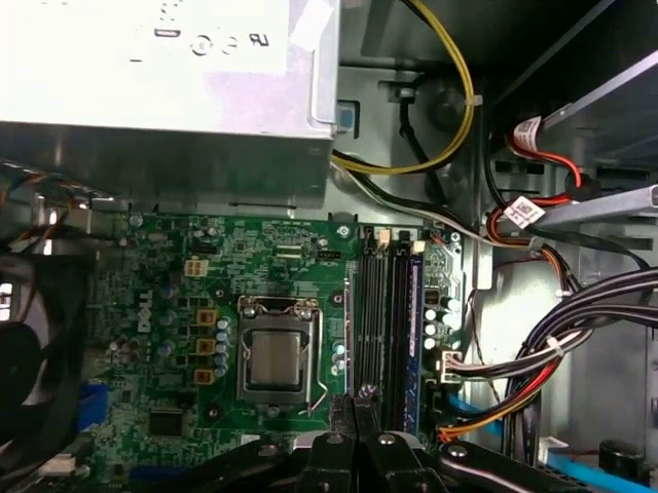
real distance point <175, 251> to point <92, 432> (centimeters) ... 12.5
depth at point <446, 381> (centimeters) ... 23.9
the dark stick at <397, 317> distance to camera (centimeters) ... 25.6
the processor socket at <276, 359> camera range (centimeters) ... 25.2
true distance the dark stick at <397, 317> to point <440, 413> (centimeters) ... 6.2
